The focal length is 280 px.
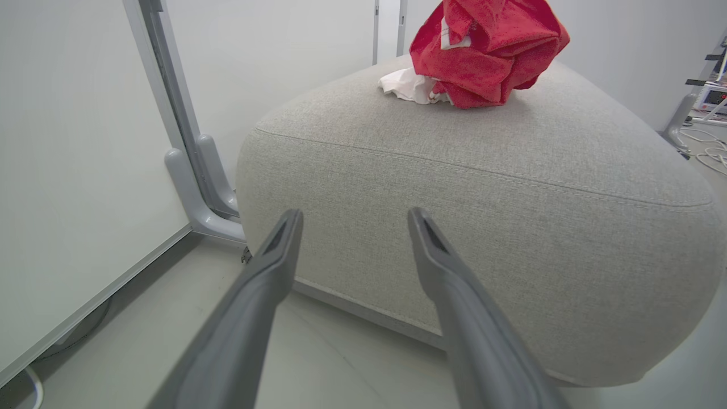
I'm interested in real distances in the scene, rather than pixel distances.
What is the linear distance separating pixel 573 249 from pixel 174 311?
24.52 inches

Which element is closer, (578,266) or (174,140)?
(578,266)

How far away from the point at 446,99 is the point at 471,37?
7.4 centimetres

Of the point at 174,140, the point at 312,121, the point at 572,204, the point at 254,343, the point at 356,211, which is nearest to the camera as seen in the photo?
the point at 254,343

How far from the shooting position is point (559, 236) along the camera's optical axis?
239 millimetres

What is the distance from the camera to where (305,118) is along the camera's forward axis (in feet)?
1.17

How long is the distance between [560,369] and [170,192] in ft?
2.22

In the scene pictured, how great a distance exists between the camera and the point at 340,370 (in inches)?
16.89

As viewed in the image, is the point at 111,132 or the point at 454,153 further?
the point at 111,132

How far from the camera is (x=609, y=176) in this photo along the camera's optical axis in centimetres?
23.6

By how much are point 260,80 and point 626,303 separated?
31.43 inches

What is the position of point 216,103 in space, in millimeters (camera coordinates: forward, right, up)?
(605, -324, 203)

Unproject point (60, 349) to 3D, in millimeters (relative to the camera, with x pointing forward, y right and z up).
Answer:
(432, -511, -261)

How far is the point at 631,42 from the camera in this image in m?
0.91

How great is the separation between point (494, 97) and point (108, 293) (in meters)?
0.66

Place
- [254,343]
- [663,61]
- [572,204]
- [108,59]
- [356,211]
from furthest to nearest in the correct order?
[663,61] → [108,59] → [356,211] → [572,204] → [254,343]

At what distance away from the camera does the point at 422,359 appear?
44.2 centimetres

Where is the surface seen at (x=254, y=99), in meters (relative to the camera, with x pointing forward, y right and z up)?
(0.714, -0.282, 0.247)

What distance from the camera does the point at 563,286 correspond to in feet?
0.82

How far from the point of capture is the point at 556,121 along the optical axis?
295 millimetres

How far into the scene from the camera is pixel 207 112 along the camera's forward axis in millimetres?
588

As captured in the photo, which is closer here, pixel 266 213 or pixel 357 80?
pixel 266 213

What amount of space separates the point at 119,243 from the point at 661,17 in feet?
5.25
